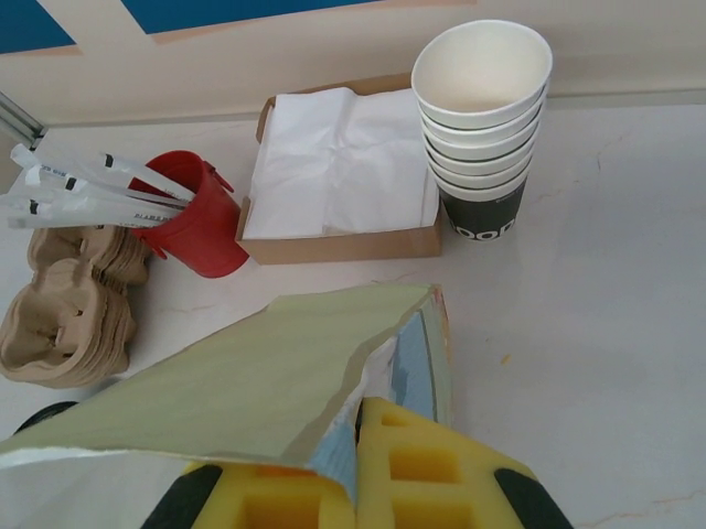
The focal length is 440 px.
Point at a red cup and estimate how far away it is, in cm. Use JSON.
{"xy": [200, 236], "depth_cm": 43.7}
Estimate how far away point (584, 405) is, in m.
0.34
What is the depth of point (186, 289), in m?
0.51
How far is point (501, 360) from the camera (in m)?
0.38
